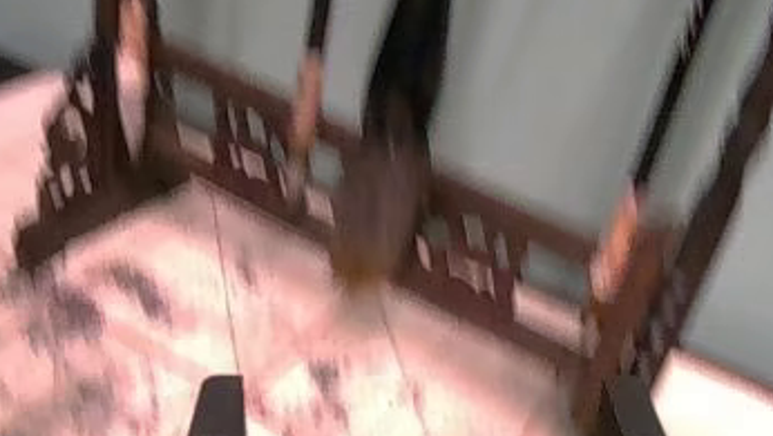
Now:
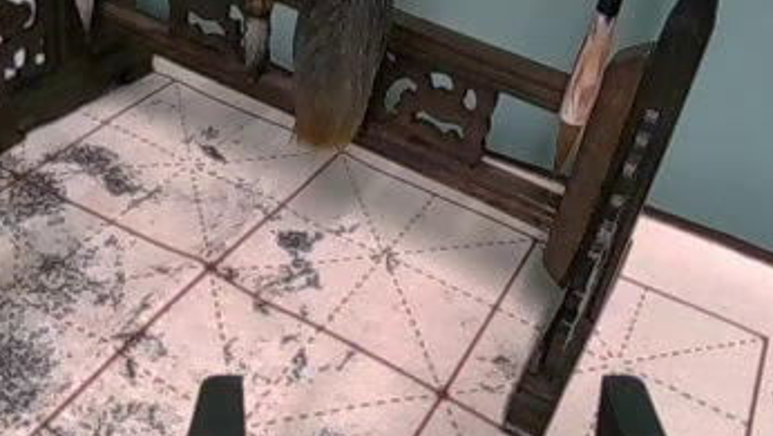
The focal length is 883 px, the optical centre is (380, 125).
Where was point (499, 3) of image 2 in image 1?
[531, 148]
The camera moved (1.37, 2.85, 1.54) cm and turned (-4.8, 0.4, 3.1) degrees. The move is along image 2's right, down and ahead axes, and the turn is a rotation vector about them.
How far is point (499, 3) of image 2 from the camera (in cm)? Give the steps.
Same point in image 1: (531, 148)
Lens distortion: small
Corrected for the turn = (531, 148) rotated by (4.8, -0.4, -3.1) degrees = (524, 66)
Shift in y = 66 − 3 = 63 px
Pixels from centre = 66 − 125 = -59 px
Depth = (focal length × move down − pixels from centre × move ahead) ÷ shift = (883 × 2.85 − (-59) × 1.54) ÷ 63 = (2516.55 − (-90.86)) ÷ 63 = 2607.41 ÷ 63 = 41.4 cm
